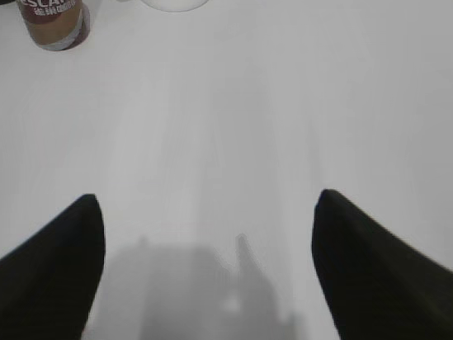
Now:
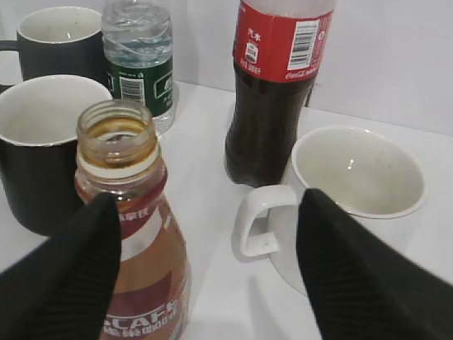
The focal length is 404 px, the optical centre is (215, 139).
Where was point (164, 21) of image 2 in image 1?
out of view
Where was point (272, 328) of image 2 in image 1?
[141, 25]
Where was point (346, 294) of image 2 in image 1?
on the gripper
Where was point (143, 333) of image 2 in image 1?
[58, 12]
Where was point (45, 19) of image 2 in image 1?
out of view
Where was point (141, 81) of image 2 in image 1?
out of view
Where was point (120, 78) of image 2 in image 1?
out of view
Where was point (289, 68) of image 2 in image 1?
out of view
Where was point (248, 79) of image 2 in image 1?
out of view
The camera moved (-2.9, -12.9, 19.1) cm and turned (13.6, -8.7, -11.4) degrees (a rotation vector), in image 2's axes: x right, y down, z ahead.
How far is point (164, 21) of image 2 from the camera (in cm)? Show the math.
In image 1: out of view, so can't triangulate
Estimated depth ≈ 32.4 cm
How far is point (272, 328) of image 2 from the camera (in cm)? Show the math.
In image 1: (141, 25)
Lens distortion: small
Without the rotation = (141, 25) rotated by (-13.6, 8.7, 11.4) degrees = (218, 118)
Shift in y = 118 - 328 = -210 px
Pixels from centre = 118 - 139 = -21 px
Depth = (focal length × move down - pixels from centre × move ahead) / shift = (404 × (-12.9) - (-21) × 19.1) / (-210) = (-5211.6 - (-401.1)) / (-210) = -4810.5 / (-210) = 22.9 cm
